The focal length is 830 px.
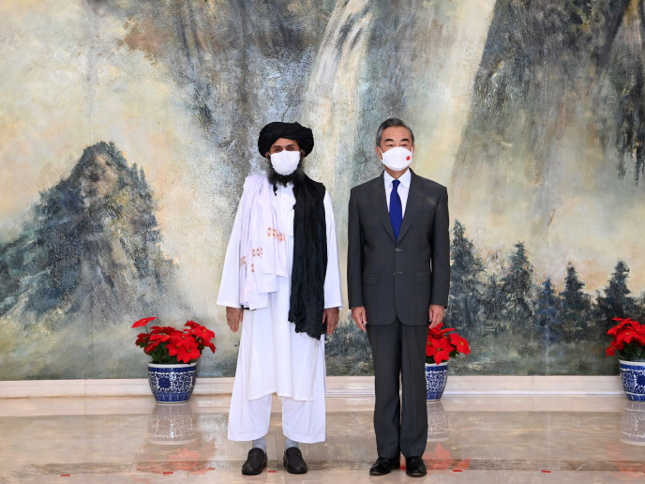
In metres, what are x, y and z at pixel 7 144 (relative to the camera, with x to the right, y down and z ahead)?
(-2.62, -0.81, 6.90)

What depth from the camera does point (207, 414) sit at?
6.05 meters

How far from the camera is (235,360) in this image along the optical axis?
690cm

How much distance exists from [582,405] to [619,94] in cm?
262

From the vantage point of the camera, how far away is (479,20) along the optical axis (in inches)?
274

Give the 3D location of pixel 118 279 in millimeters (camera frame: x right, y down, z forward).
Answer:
(-1695, 316, 6894)

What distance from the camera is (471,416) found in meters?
5.86

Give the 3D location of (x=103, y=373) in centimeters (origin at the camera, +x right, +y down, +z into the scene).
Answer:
(-182, 110, 690)

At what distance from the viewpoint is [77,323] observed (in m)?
6.88

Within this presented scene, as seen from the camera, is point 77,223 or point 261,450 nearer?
point 261,450

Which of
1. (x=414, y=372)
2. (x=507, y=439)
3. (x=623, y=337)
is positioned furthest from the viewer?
(x=623, y=337)

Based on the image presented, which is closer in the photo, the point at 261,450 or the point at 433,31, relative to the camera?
the point at 261,450

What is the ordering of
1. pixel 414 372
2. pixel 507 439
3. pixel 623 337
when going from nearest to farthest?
pixel 414 372, pixel 507 439, pixel 623 337

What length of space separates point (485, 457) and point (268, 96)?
3.62 meters

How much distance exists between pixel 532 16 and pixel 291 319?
4001mm

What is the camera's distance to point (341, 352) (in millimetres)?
6937

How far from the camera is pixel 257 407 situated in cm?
436

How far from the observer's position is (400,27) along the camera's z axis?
22.7 feet

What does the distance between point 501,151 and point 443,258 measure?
3002mm

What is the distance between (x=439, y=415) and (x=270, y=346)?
203 cm

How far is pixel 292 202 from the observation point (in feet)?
14.6

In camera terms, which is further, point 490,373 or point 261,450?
point 490,373

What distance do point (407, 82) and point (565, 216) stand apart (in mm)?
1745
